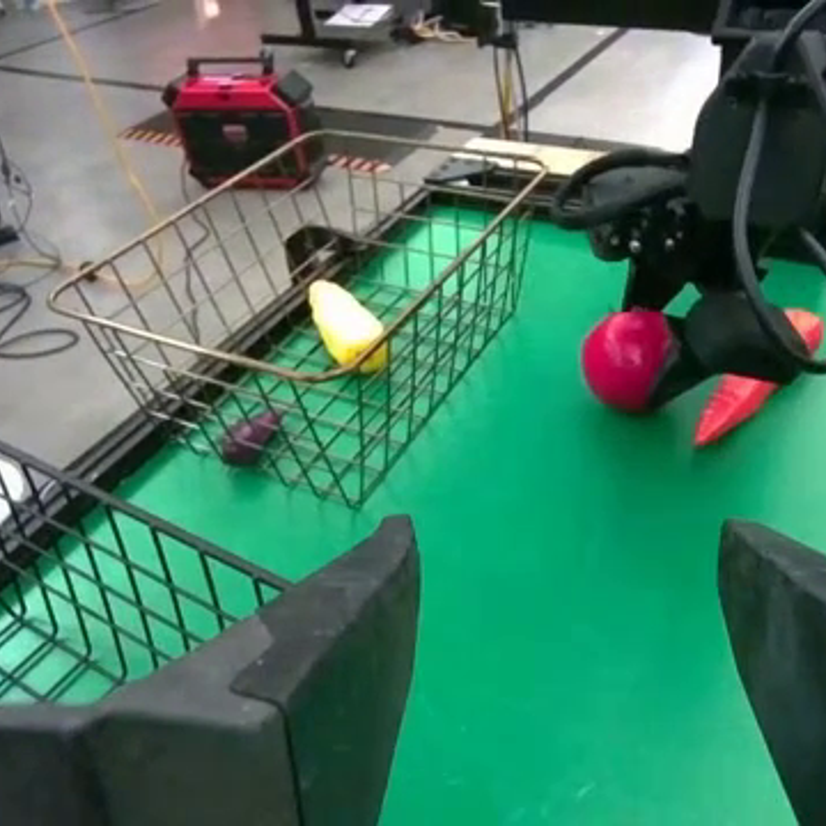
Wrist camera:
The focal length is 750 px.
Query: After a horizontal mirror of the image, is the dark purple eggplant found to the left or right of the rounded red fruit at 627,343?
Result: right
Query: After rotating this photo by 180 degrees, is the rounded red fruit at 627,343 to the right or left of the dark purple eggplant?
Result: left
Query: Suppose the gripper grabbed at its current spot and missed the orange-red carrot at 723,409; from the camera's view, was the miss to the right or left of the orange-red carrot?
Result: left
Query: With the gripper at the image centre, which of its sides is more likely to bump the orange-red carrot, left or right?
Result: right
